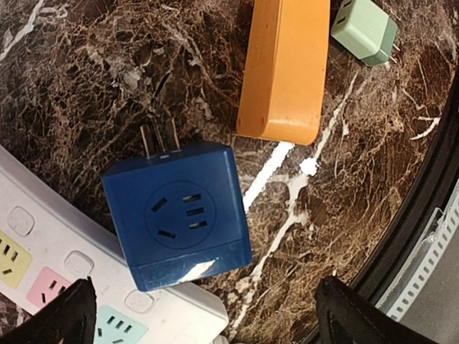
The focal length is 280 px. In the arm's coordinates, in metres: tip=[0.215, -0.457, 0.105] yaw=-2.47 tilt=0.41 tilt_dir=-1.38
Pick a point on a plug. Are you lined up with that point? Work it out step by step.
Plug: pixel (174, 198)
Spot straight below the gripper: (196, 263)
Gap right in the picture ≈ -0.009 m
Gap up in the picture ≈ 0.031 m
Picture right, in the arm's axes = (cos(yaw), sin(yaw)) = (cos(-2.47), sin(-2.47)) = (-0.783, -0.622)
Picture up, in the arm's axes = (-sin(yaw), cos(yaw)) = (0.622, -0.783)
Move = gap right * picture right + gap up * picture up = -0.009 * (-0.783, -0.622) + 0.031 * (0.622, -0.783) = (0.026, -0.019) m
Goal = tip + move = (0.215, -0.457) + (0.026, -0.019) = (0.241, -0.476) m
Distance to move = sqrt(0.026^2 + (-0.019)^2) = 0.032 m
Lined up (within 0.02 m)? 0.032 >= 0.02, so no
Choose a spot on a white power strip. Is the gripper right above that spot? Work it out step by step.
White power strip: pixel (43, 233)
Spot straight below the gripper: (196, 263)
Gap right in the picture ≈ -0.083 m
Gap up in the picture ≈ 0.005 m
Picture right, in the arm's axes = (cos(yaw), sin(yaw)) = (cos(-2.47), sin(-2.47)) = (-0.783, -0.622)
Picture up, in the arm's axes = (-sin(yaw), cos(yaw)) = (0.622, -0.783)
Move = gap right * picture right + gap up * picture up = -0.083 * (-0.783, -0.622) + 0.005 * (0.622, -0.783) = (0.068, 0.048) m
Goal = tip + move = (0.215, -0.457) + (0.068, 0.048) = (0.283, -0.409) m
Distance to move = sqrt(0.068^2 + 0.048^2) = 0.083 m
Lined up (within 0.02 m)? 0.083 >= 0.02, so no
